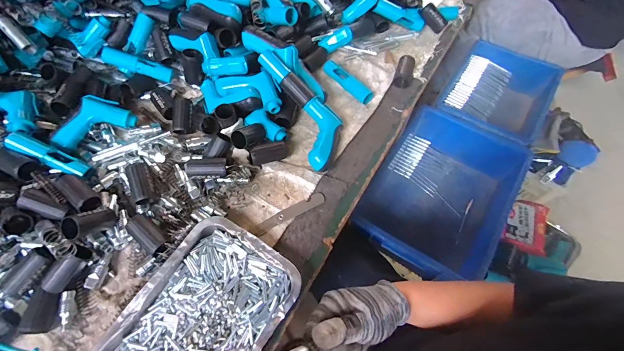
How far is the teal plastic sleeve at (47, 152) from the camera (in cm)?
48.7
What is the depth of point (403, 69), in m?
0.60
